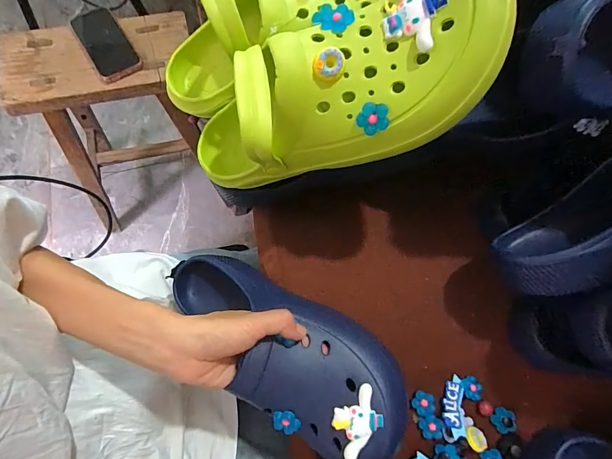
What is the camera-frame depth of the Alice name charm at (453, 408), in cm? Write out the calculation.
Edge pixels: (452, 376), (456, 441)
Real span across the view ≈ 7.0 cm
Span in pixels = √((456 − 452)² + (441 − 376)²) = 65 px
Focal length ≈ 360 px
Distance = focal length × real span ÷ span in pixels = 360 × 7.0 ÷ 65 = 38.8 cm
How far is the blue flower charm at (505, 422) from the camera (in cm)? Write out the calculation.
Edge pixels: (501, 407), (501, 435)
Real span across the view ≈ 3.0 cm
Span in pixels = 435 − 407 = 28 px
Distance = focal length × real span ÷ span in pixels = 360 × 3.0 ÷ 28 = 38.6 cm
